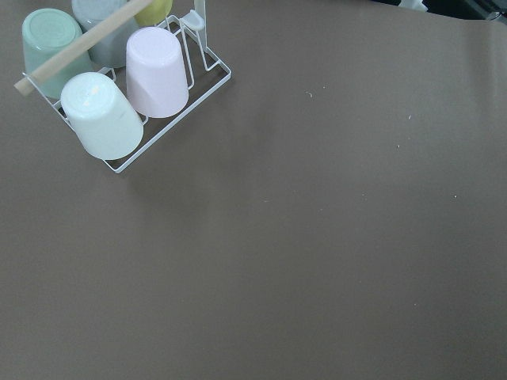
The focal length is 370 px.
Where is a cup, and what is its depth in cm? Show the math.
Position in the image: (106, 124)
Edges: (74, 77), (126, 154)
Size in the image = sqrt((126 - 74)**2 + (154 - 77)**2) = 93 px
Real size ~ 10.2 cm
Distance = focal length * real size / size in the image = 370 * 10.2 / 93 = 40.6 cm
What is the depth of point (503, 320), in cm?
54.2
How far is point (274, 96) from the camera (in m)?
0.577
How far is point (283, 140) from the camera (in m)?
0.563
